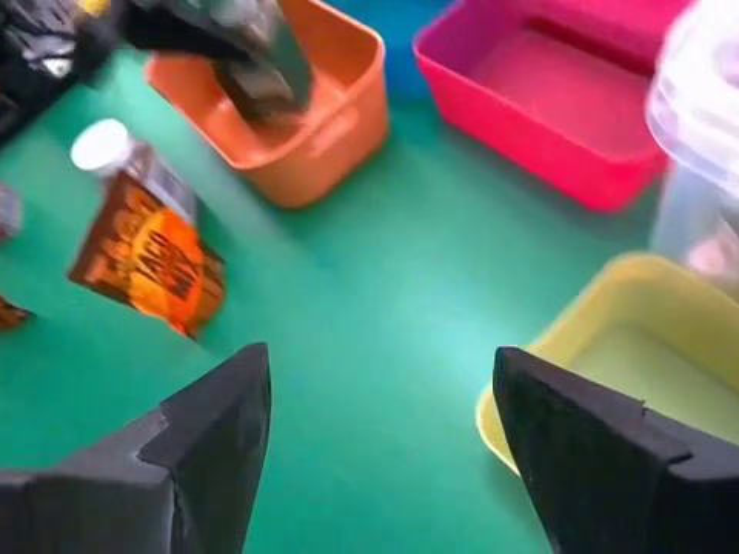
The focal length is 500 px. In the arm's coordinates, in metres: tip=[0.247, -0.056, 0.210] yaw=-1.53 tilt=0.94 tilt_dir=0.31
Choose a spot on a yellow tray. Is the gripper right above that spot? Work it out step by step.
Yellow tray: at (652, 333)
Spot straight below the gripper: (486, 494)
Offset right in the image ≈ 0.107 m
Offset up in the image ≈ 0.083 m
Image right, in the arm's axes = (cos(yaw), sin(yaw)) = (cos(-1.53), sin(-1.53)) = (0.041, -0.999)
Image up, in the arm's axes = (-sin(yaw), cos(yaw)) = (0.999, 0.041)
Move = offset right * image right + offset up * image up = 0.107 * (0.041, -0.999) + 0.083 * (0.999, 0.041) = (0.087, -0.103) m
Goal = tip + move = (0.247, -0.056) + (0.087, -0.103) = (0.334, -0.159) m
Length of the move = sqrt(0.087^2 + (-0.103)^2) = 0.135 m
Lined up (within 0.02 m)? 0.135 >= 0.02, so no
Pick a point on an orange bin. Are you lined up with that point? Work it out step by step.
Orange bin: at (293, 159)
Spot straight below the gripper: (486, 494)
Offset right in the image ≈ -0.095 m
Offset up in the image ≈ 0.217 m
Image right, in the arm's axes = (cos(yaw), sin(yaw)) = (cos(-1.53), sin(-1.53)) = (0.041, -0.999)
Image up, in the arm's axes = (-sin(yaw), cos(yaw)) = (0.999, 0.041)
Move = offset right * image right + offset up * image up = -0.095 * (0.041, -0.999) + 0.217 * (0.999, 0.041) = (0.213, 0.104) m
Goal = tip + move = (0.247, -0.056) + (0.213, 0.104) = (0.460, 0.048) m
Length of the move = sqrt(0.213^2 + 0.104^2) = 0.237 m
Lined up (within 0.02 m)? 0.237 >= 0.02, so no
